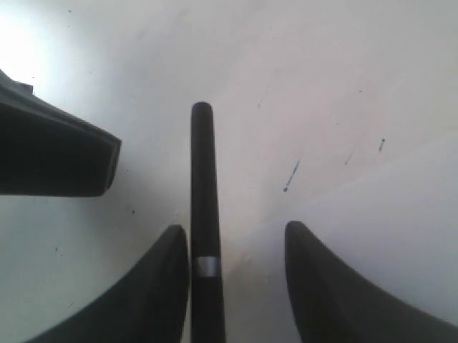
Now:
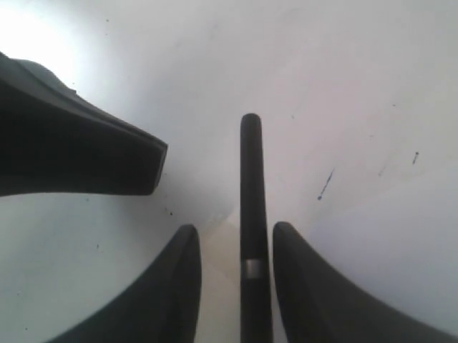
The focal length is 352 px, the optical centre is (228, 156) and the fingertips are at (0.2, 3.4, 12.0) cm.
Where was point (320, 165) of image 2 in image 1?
[285, 155]
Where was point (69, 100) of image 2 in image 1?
[9, 92]
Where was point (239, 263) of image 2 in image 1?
[191, 261]
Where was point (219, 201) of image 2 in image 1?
[182, 198]
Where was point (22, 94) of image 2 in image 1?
out of view
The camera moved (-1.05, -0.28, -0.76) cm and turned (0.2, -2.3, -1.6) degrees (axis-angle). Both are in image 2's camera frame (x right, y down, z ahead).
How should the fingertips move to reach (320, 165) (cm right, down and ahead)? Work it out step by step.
Same point in image 1: (285, 155)
Lens distortion: small
Without the rotation = (285, 155) rotated by (-0.2, 2.3, 1.6) degrees = (300, 158)
Parallax in x = 300 − 320 = -20 px
Pixels from centre = 300 − 228 = 72 px
Depth = (focal length × move right − pixels from centre × move ahead) ÷ parallax = (352 × (-1.05) − 72 × (-0.76)) ÷ (-20) = (-369.6 − (-54.72)) ÷ (-20) = -314.88 ÷ (-20) = 15.7 cm
Right of the camera = (x − centre x) × depth ÷ focal length = (320 − 228) × 15.7 ÷ 352 = 4.1 cm
Down from the camera = (y − centre y) × depth ÷ focal length = (165 − 156) × 15.7 ÷ 352 = 0.4 cm
From the fingertips = (right, down, depth) − fingertips = (4.1, 0.4, 15.7) − (0.2, 3.4, 12.0) = (3.9, -3.0, 3.7) cm
Between the fingers? no
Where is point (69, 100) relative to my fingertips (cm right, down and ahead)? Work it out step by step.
Same point in image 1: (9, 92)
Lens distortion: small
Without the rotation = (9, 92) rotated by (-0.2, 2.3, 1.6) degrees = (30, 89)
Parallax in x = 30 − 69 = -39 px
Pixels from centre = 30 − 228 = -198 px
Depth = (focal length × move right − pixels from centre × move ahead) ÷ parallax = (352 × (-1.05) − (-198) × (-0.76)) ÷ (-39) = (-369.6 − 150.48) ÷ (-39) = -520.08 ÷ (-39) = 13.3 cm
Right of the camera = (x − centre x) × depth ÷ focal length = (69 − 228) × 13.3 ÷ 352 = -6.0 cm
Down from the camera = (y − centre y) × depth ÷ focal length = (100 − 156) × 13.3 ÷ 352 = -2.1 cm
From the fingertips = (right, down, depth) − fingertips = (-6.0, -2.1, 13.3) − (0.2, 3.4, 12.0) = (-6.2, -5.5, 1.3) cm
Between the fingers? no
